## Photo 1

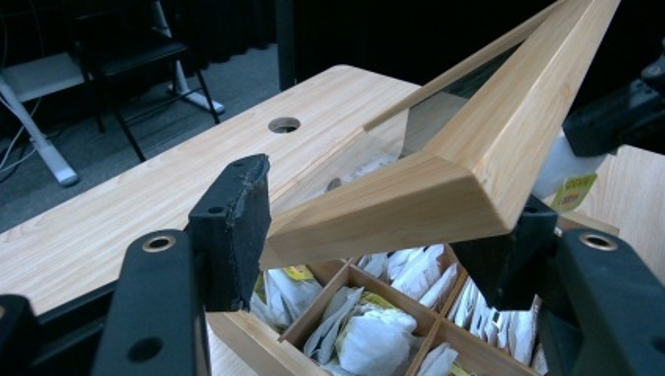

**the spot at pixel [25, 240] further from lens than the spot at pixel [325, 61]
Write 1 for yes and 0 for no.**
0

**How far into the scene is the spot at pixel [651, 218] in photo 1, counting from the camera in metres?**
0.363 m.

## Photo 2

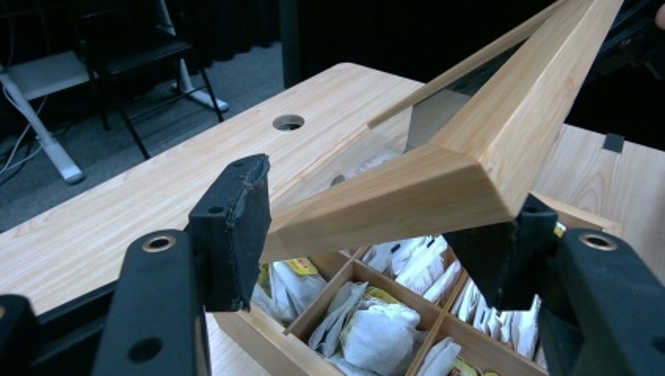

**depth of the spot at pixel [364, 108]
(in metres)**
0.557 m.

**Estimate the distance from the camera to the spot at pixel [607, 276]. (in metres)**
0.060 m.

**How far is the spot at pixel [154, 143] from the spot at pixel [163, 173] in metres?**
1.444 m.

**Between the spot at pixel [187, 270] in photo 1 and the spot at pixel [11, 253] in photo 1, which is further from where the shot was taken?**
The spot at pixel [11, 253] in photo 1.

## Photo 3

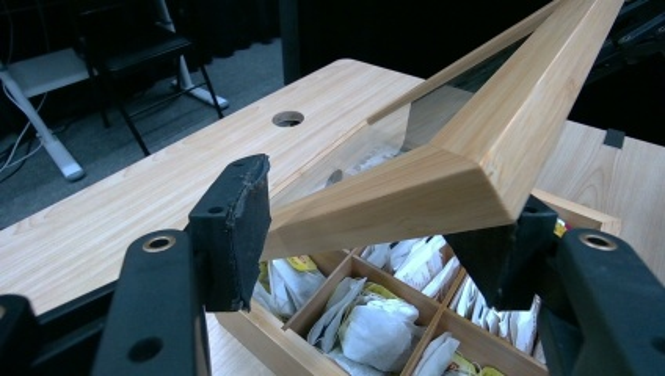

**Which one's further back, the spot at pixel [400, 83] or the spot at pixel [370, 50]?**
The spot at pixel [370, 50].

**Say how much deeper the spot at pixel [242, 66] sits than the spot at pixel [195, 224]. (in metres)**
2.307 m.

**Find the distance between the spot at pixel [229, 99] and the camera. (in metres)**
2.016 m.

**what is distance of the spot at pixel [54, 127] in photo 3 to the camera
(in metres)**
1.790 m.

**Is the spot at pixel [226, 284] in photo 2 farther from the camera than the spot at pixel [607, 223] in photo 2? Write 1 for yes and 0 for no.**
0

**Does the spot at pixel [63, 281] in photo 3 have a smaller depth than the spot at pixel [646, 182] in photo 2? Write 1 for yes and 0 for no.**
1

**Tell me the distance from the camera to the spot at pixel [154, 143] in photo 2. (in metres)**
1.702 m.

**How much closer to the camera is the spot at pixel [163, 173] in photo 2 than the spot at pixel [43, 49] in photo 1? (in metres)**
1.270 m.

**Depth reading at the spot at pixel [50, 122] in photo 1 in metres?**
1.816 m.

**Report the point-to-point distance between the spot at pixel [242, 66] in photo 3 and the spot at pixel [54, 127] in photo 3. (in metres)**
1.161 m.

